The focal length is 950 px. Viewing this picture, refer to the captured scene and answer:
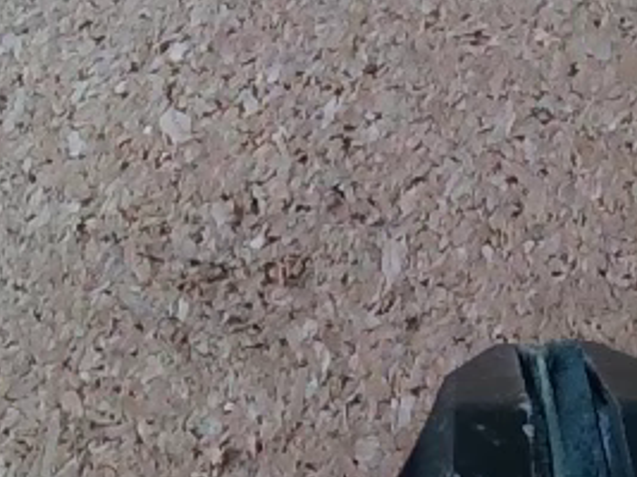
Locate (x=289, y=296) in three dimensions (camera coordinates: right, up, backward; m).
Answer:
(-0.003, -0.007, -0.111)

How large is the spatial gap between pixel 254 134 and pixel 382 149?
0.016 meters

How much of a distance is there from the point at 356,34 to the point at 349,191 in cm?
2.2

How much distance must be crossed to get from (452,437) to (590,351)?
0.021m

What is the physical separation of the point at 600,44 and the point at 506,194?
0.081 ft

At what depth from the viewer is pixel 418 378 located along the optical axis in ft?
0.347

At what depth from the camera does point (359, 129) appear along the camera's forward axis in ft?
0.389

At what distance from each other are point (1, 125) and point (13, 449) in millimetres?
41

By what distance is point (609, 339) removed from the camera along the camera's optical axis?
0.342 feet

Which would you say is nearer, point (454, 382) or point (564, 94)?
point (454, 382)

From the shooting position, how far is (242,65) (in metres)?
0.124

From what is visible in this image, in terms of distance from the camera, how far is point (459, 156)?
0.116 metres

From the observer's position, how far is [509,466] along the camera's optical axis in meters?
0.072

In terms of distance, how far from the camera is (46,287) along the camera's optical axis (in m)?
0.116

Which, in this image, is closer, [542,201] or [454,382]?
[454,382]

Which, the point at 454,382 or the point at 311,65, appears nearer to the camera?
the point at 454,382

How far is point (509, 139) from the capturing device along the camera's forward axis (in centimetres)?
11.6

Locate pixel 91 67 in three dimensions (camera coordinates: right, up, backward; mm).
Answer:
(-28, 22, -127)

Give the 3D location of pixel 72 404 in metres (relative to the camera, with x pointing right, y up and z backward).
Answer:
(-0.027, -0.019, -0.110)

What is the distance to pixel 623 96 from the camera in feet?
0.381

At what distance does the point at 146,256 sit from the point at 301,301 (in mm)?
20
